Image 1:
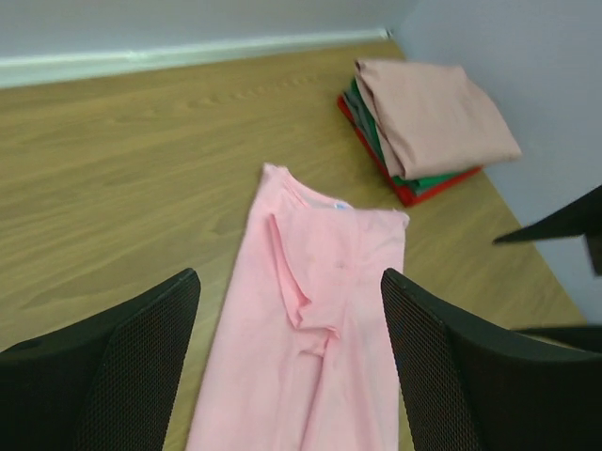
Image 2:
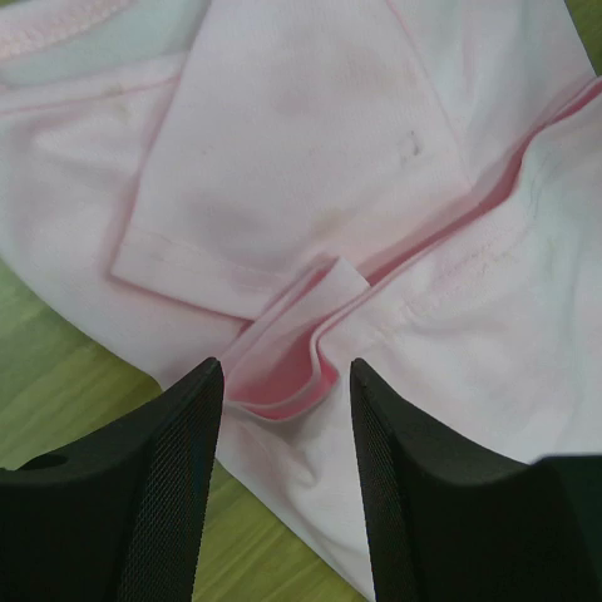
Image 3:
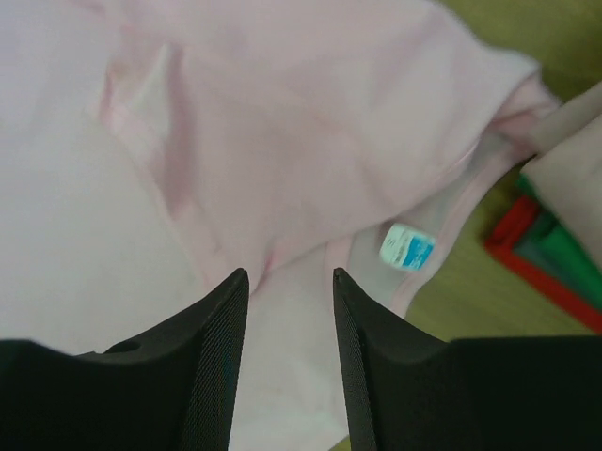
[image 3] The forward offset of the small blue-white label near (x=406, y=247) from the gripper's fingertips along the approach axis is 5.0 cm.
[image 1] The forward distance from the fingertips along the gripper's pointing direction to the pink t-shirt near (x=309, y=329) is 10.6 cm.
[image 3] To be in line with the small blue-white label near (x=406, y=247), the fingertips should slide 6.7 cm right.
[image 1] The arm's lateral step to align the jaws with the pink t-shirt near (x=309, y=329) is 1.4 cm right.
